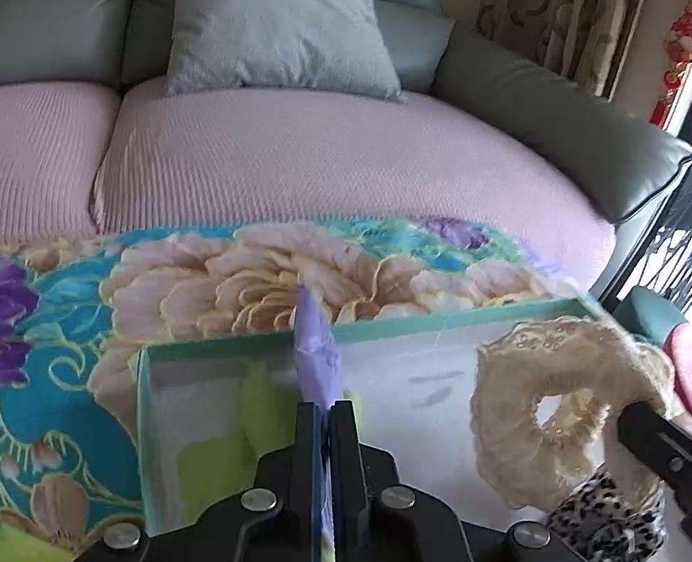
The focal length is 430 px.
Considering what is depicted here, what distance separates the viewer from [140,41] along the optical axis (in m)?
0.682

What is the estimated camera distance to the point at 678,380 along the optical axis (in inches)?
12.82

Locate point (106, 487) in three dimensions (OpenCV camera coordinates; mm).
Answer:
(-105, 91, 154)

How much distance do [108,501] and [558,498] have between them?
198 millimetres

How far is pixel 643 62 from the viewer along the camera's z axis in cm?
83.3

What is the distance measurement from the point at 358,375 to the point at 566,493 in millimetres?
125

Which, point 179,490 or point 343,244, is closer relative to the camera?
point 179,490

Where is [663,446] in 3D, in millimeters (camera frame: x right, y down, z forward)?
(114, 56, 115)

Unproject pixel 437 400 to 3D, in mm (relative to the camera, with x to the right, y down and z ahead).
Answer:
(51, 66, 230)

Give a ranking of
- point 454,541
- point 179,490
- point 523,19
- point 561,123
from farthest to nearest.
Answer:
point 523,19 > point 561,123 > point 179,490 > point 454,541

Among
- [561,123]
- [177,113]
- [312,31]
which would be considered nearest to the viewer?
[177,113]

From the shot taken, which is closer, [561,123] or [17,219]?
[17,219]

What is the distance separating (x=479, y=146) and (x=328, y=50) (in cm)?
29.2

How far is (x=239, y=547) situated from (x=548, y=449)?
0.147 metres

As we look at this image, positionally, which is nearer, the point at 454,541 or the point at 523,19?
the point at 454,541

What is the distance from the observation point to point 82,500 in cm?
14.5

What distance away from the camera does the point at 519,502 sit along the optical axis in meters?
0.166

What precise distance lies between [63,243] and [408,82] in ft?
2.900

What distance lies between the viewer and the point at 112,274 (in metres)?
0.255

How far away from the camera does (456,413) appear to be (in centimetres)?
22.5

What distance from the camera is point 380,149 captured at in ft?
1.723

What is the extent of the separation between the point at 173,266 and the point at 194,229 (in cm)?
5.4

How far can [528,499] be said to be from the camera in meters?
0.164
